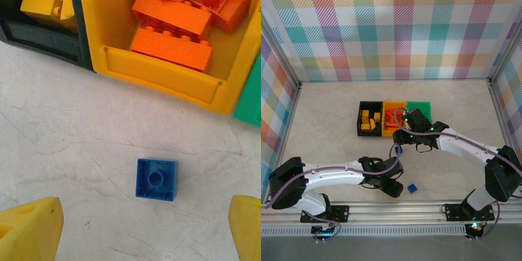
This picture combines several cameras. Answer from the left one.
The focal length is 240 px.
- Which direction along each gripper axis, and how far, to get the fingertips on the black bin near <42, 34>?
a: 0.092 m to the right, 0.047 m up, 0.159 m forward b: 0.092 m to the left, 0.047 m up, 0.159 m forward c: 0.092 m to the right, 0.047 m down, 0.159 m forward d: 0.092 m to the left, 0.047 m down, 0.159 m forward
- b
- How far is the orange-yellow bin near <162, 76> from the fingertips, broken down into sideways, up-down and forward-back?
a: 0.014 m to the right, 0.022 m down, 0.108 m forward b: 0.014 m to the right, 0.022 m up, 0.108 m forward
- b
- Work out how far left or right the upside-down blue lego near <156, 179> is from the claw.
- 0.011 m to the right
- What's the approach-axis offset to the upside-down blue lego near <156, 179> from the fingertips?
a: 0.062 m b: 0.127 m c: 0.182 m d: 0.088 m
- d
